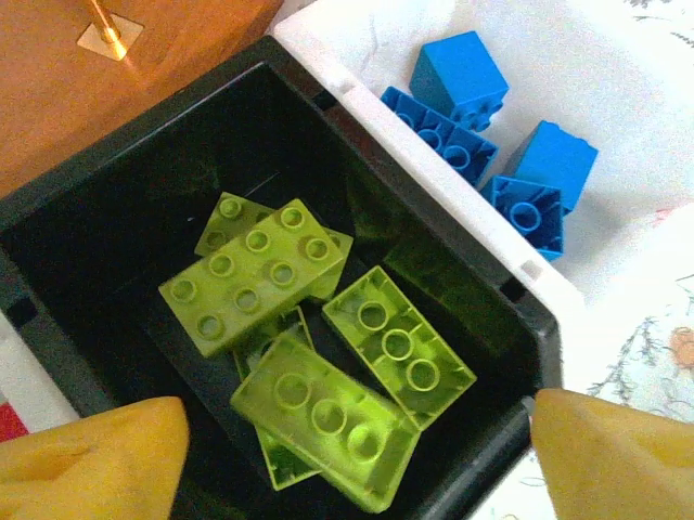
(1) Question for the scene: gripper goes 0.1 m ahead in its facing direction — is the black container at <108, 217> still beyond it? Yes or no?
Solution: No
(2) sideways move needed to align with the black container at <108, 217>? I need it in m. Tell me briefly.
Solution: About 0.086 m left, I think.
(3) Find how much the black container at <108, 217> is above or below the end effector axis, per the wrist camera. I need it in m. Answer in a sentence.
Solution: Jog 0.022 m up.
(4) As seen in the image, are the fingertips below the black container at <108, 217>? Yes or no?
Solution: Yes.
